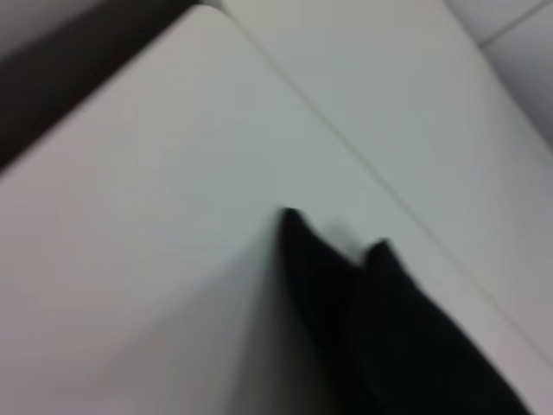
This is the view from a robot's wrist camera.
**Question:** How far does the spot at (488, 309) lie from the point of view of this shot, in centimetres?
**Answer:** 47.1 centimetres.

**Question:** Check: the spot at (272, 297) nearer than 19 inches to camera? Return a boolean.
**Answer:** True

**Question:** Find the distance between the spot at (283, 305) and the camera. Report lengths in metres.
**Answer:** 0.290 metres.

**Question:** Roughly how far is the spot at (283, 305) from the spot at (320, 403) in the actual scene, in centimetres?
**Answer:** 5.4 centimetres.

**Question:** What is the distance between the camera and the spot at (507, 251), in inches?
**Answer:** 22.4 inches.

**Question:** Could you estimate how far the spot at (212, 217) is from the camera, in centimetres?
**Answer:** 28.2 centimetres.

